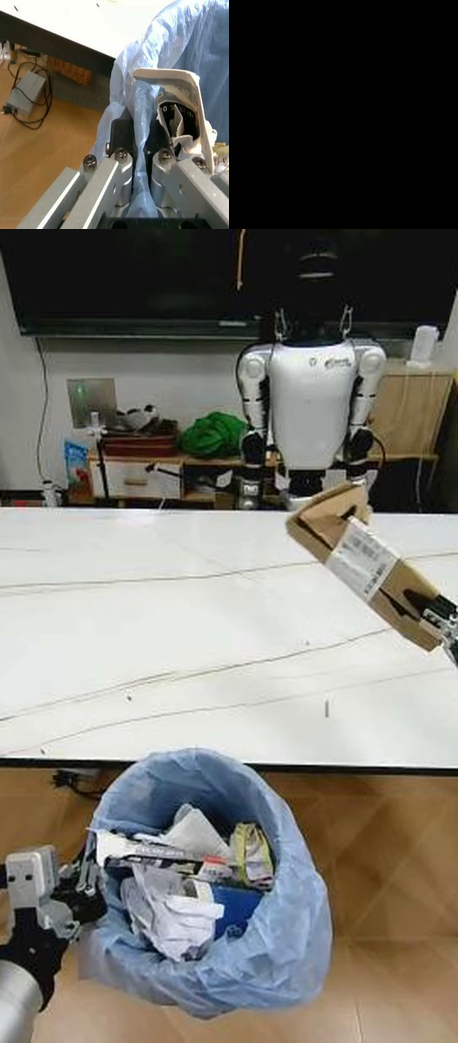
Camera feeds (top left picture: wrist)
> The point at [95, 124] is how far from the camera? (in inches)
I'd say 45.0 inches.
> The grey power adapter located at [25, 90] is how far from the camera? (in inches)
I'd say 39.4 inches.
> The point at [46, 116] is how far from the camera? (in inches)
I'd say 40.5 inches.
